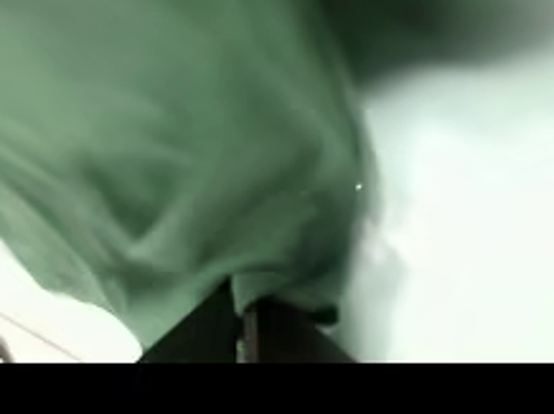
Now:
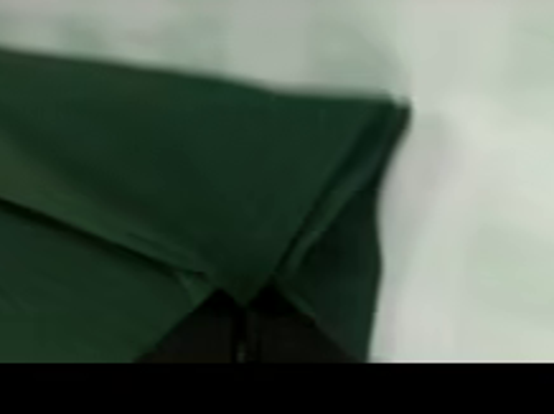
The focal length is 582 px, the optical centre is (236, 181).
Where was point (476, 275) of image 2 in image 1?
out of view
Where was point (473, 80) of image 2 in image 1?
out of view
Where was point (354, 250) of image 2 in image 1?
out of view
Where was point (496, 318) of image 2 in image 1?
out of view
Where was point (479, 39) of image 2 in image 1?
out of view
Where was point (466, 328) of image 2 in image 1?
out of view
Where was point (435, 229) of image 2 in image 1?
out of view
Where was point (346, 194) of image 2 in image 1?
out of view
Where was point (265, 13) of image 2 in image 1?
out of view
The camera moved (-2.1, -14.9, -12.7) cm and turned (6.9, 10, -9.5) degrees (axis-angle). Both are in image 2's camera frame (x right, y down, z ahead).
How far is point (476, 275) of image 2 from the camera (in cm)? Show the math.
Match in image 1: out of view, so can't triangulate
Estimated depth ~ 23.9 cm
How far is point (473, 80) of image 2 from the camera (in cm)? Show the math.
Match in image 1: out of view, so can't triangulate
Estimated depth ~ 21.9 cm
